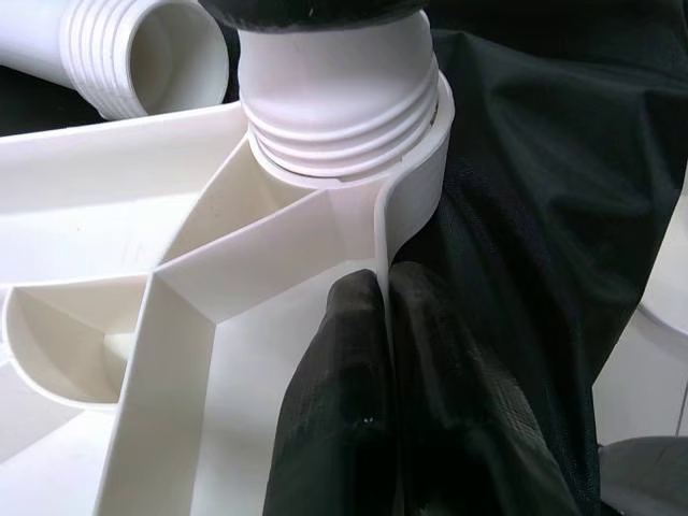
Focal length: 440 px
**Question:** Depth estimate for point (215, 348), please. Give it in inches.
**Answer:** Roughly 5.0 inches

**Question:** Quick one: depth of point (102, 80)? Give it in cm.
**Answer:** Roughly 14.8 centimetres

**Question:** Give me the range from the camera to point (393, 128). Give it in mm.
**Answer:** Roughly 89 millimetres

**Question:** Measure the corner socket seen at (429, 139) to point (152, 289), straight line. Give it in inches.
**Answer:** Roughly 3.1 inches

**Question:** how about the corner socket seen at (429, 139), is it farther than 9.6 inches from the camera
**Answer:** No

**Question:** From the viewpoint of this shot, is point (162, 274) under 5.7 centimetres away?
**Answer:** No

